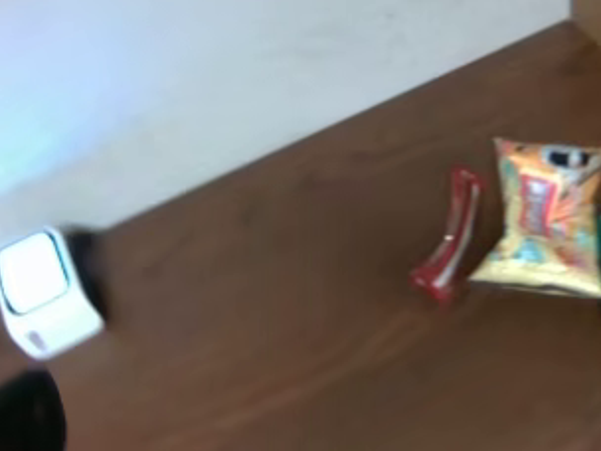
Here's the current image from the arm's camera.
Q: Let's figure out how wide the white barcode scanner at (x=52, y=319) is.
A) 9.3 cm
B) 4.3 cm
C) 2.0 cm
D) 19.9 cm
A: A
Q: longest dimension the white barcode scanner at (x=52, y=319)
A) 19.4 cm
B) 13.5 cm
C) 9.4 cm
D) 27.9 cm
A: B
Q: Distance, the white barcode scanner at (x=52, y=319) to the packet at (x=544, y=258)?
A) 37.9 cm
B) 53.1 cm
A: B
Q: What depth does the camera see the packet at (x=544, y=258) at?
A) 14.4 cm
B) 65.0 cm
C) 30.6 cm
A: B
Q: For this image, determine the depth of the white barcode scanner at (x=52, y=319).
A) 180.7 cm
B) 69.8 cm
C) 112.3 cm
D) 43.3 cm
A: B
